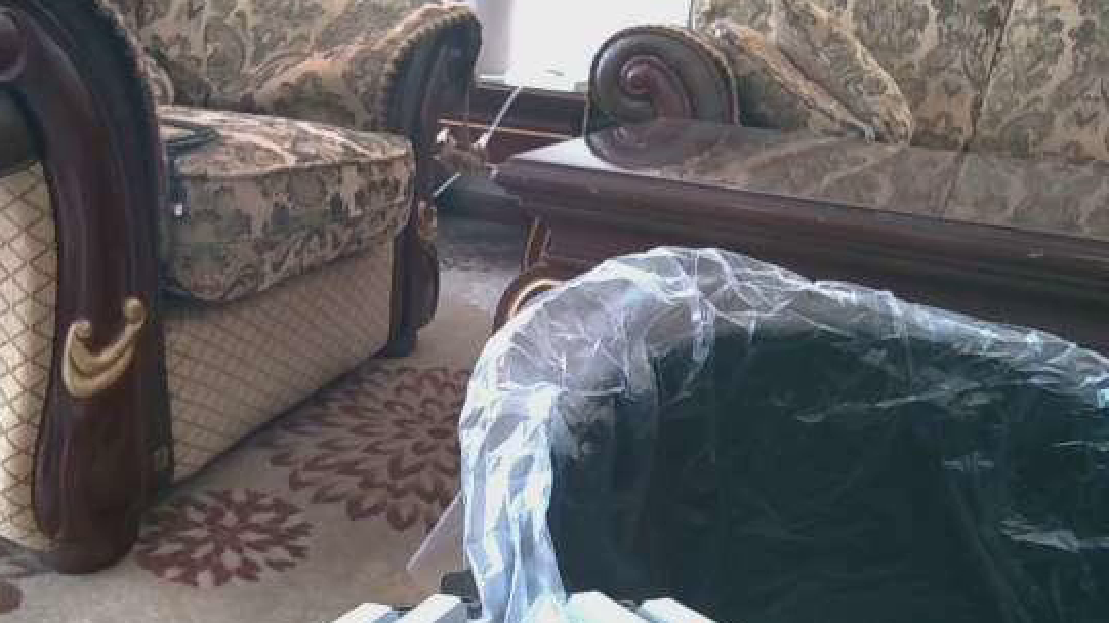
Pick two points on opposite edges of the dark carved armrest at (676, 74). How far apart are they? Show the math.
Real size ≈ 29.7 cm
Edges: (593, 74), (730, 74)
Size in the image = 730 − 593 = 137 px
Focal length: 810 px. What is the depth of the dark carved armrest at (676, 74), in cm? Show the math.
Depth = focal length × real size / size in the image = 810 × 29.7 / 137 = 175.6 cm
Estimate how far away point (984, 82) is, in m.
2.036
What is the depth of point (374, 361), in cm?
161.6
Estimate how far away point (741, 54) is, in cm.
178.4
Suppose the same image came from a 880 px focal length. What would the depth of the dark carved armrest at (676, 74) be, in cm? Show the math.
Depth = focal length × real size / size in the image = 880 × 29.7 / 137 = 190.8 cm
